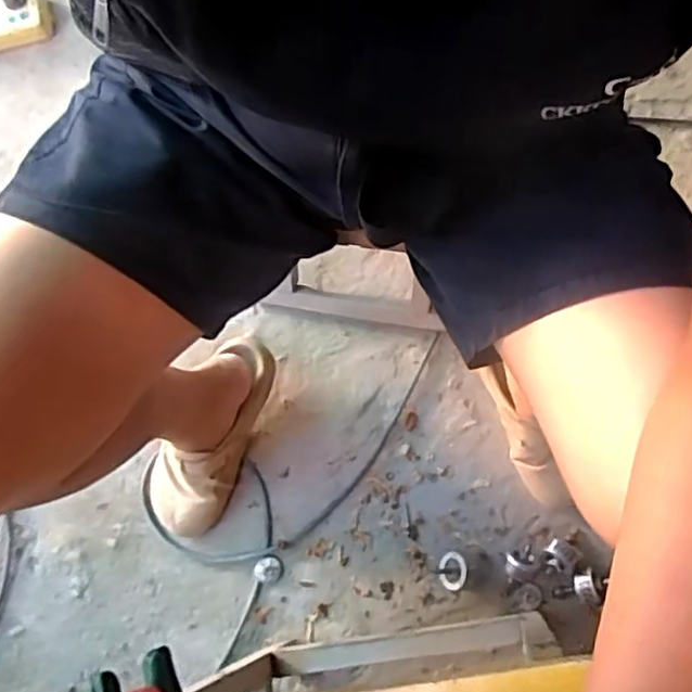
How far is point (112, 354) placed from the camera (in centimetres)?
43.9

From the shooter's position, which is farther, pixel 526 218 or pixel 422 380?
pixel 422 380

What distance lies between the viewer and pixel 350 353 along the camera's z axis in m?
0.887

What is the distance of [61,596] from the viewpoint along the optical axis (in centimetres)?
89.1

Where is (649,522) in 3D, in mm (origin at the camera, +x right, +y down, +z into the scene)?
(137, 79, 296)

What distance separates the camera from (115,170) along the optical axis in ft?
1.478

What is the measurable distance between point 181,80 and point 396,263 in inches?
19.63

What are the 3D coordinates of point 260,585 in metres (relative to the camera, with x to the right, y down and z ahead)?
(-0.095, 0.284, 0.858)

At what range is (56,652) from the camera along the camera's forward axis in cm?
87.7

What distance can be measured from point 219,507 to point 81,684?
0.842ft

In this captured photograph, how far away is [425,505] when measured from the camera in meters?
0.824

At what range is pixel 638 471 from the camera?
315mm

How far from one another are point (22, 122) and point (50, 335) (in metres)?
0.770

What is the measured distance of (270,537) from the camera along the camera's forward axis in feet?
2.836

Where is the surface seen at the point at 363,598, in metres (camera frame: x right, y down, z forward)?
(0.027, 0.294, 0.825)

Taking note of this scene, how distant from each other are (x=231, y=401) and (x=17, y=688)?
0.424 meters

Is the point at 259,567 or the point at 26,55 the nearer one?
the point at 259,567

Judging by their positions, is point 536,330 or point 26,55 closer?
point 536,330

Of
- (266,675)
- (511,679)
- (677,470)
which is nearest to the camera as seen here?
(677,470)

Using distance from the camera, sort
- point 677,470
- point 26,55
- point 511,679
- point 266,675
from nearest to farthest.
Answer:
point 677,470 → point 511,679 → point 266,675 → point 26,55

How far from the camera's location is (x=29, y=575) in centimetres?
90.2

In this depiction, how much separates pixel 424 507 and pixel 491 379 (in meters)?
0.178

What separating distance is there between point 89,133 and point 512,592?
2.097 feet
